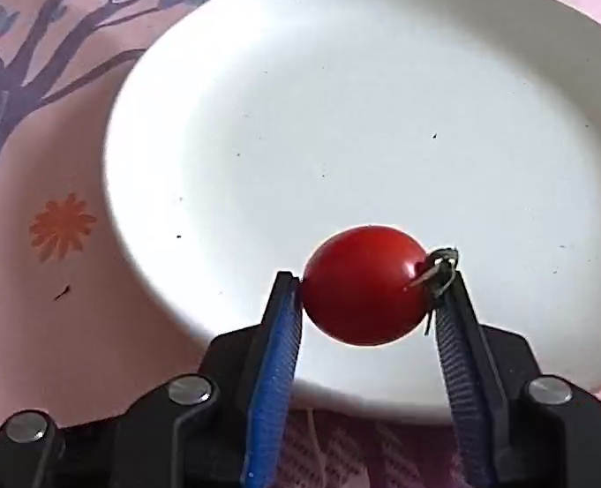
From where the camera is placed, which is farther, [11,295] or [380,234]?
[11,295]

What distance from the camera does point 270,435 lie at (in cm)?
8.6

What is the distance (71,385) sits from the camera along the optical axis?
0.590 feet

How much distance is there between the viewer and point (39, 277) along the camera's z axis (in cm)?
20.6

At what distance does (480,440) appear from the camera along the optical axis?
0.248 feet

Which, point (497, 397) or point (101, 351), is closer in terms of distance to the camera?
point (497, 397)

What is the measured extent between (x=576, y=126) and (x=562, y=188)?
0.143 feet

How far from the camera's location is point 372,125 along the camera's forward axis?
24.1 cm

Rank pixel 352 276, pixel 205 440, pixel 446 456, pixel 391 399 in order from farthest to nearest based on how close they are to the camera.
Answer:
pixel 446 456
pixel 391 399
pixel 352 276
pixel 205 440

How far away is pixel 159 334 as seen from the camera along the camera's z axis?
190 millimetres

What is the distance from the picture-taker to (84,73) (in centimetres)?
28.1

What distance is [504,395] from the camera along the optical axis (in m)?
0.081

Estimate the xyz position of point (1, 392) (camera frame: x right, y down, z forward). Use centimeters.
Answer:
(-11.3, 5.9, 17.8)

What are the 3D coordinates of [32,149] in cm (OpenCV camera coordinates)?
(-13.7, -4.2, 24.9)

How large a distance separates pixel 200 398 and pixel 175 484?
0.061 ft

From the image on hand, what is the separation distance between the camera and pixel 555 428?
71 mm

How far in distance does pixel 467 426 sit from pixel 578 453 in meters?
0.022

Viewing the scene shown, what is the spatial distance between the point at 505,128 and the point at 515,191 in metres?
0.039

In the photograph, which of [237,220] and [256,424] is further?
[237,220]

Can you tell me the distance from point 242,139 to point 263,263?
66mm

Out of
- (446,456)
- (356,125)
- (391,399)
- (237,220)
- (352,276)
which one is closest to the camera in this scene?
(352,276)

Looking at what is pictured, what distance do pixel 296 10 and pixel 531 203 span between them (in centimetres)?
15.9

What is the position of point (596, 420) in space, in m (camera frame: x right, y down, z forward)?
(0.042, 0.028, 0.069)
